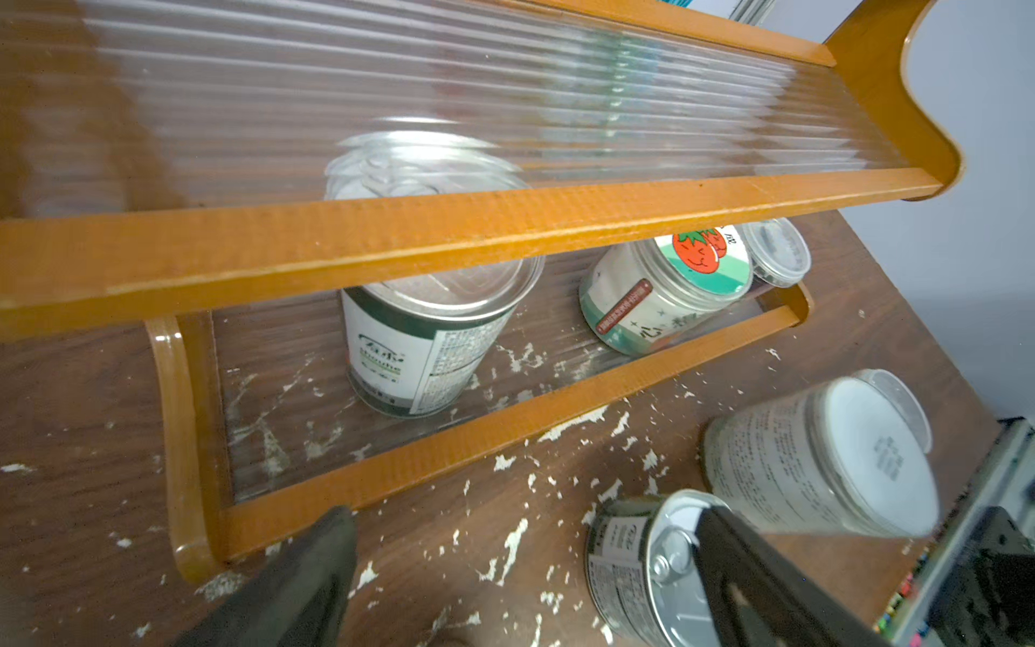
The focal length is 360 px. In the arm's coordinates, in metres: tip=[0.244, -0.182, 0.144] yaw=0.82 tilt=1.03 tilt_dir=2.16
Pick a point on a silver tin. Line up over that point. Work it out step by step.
Silver tin: at (641, 567)
Where the gripper would land: (439, 533)
Offset right in the image ≈ 0.090 m
Offset up in the image ≈ -0.014 m
Image right, in the arm's axes = (cos(yaw), sin(yaw)) = (cos(0.82), sin(0.82)) = (0.682, 0.731)
Image up, in the arm's axes = (-sin(yaw), cos(yaw)) = (-0.731, 0.682)
Move = offset right * image right + offset up * image up = 0.090 * (0.682, 0.731) + (-0.014) * (-0.731, 0.682) = (0.072, 0.056) m
New position = tip + move = (0.244, -0.182) + (0.072, 0.056) = (0.316, -0.126) m
Distance to move = sqrt(0.072^2 + 0.056^2) = 0.091 m
Already lined up (within 0.02 m)? 0.091 >= 0.02, so no
